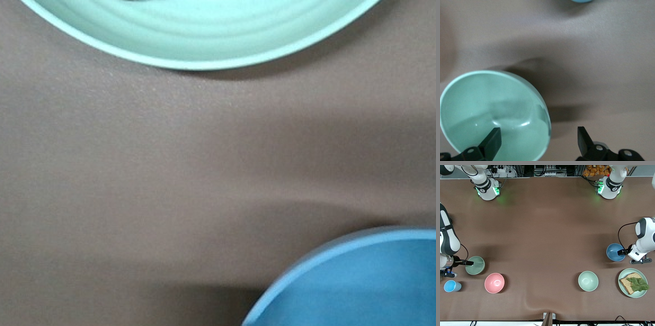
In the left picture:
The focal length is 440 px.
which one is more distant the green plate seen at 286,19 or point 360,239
The green plate seen at 286,19 is farther.
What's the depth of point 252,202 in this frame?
It's about 19.8 centimetres away.
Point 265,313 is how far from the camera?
Roughly 18.2 centimetres from the viewpoint.
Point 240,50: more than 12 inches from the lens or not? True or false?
false
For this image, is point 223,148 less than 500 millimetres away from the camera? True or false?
true
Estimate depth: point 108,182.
20.9 centimetres or so.
